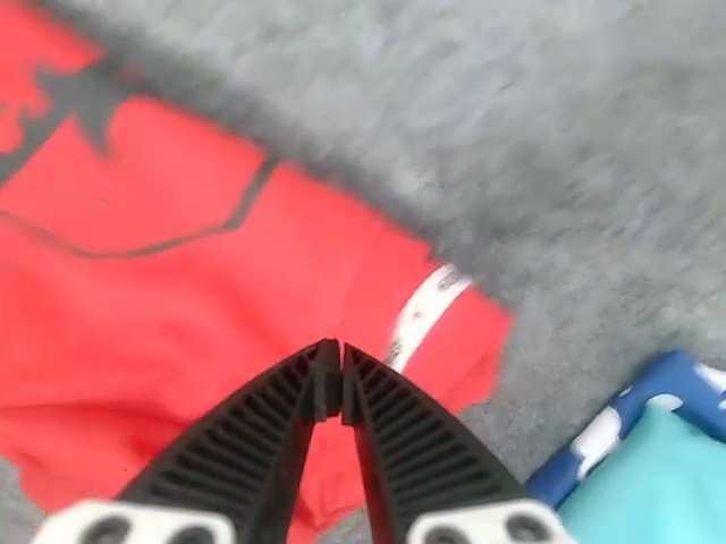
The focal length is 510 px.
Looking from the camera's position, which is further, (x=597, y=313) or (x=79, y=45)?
(x=597, y=313)

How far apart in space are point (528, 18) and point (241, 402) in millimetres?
126

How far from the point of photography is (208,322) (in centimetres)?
17.3

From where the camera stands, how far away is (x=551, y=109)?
153 mm

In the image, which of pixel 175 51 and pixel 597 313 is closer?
pixel 175 51

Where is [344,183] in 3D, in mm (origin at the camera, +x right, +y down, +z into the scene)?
(-10, -29, 163)

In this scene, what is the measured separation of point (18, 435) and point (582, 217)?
0.694ft

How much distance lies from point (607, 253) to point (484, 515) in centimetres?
12.0

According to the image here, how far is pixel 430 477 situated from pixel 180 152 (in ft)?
0.380

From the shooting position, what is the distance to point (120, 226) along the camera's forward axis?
0.164 m

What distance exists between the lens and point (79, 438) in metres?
0.182

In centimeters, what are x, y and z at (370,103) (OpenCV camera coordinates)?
(-0.2, -5.0, 15.3)

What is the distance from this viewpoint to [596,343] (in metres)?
0.185

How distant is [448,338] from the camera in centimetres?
16.3

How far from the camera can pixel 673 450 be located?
6.83 inches

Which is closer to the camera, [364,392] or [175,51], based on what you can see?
[364,392]

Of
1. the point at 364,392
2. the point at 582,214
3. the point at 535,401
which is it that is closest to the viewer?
the point at 364,392

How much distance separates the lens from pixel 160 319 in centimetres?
17.3

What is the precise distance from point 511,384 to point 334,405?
0.095 m

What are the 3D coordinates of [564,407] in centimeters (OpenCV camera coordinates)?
(7.2, 5.2, 19.6)

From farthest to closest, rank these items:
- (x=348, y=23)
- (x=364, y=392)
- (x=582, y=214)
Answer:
(x=582, y=214) > (x=348, y=23) > (x=364, y=392)

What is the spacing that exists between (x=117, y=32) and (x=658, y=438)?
0.212 metres

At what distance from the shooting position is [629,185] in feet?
0.529
